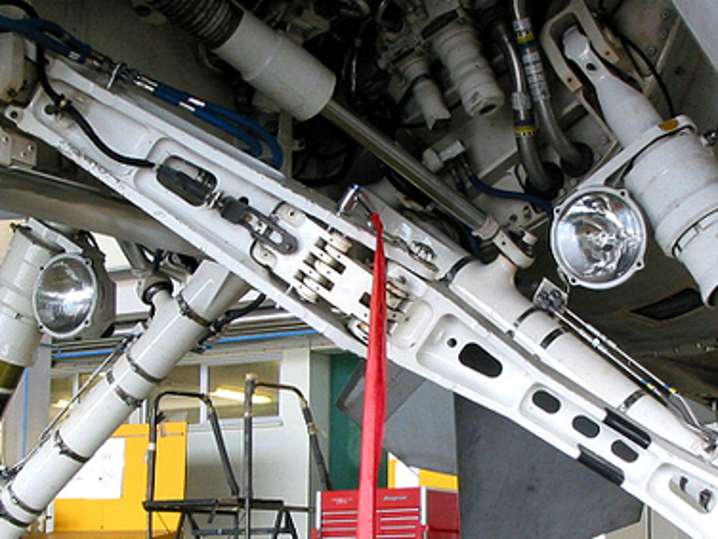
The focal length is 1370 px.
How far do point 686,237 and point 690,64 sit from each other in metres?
0.58

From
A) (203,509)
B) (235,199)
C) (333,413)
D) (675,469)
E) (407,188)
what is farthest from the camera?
(333,413)

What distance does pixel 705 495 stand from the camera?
282 cm

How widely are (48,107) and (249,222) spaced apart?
22.4 inches

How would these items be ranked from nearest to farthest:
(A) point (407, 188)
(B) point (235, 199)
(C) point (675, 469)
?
(C) point (675, 469)
(B) point (235, 199)
(A) point (407, 188)

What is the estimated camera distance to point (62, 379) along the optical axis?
62.7 ft

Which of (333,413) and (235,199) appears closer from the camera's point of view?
(235,199)

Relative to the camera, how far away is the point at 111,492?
1532 centimetres

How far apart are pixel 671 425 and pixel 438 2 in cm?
130

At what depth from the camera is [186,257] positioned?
4.06m

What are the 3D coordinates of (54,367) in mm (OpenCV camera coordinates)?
(-3935, 1289, 18030)

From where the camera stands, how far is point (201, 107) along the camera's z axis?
355 centimetres

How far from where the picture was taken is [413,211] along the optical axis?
3.85 m

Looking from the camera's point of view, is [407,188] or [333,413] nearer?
[407,188]

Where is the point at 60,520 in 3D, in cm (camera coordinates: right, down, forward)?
(-330, 278, 1525)

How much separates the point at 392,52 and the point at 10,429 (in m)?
14.0

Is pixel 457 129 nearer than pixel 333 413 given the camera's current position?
Yes

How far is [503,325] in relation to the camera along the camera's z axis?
10.3 feet

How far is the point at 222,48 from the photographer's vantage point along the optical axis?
3514 millimetres

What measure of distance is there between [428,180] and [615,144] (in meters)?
0.55

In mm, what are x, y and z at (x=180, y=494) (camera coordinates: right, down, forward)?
(-1853, 2341, 14286)

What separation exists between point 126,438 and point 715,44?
13.3 m

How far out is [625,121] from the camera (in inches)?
129
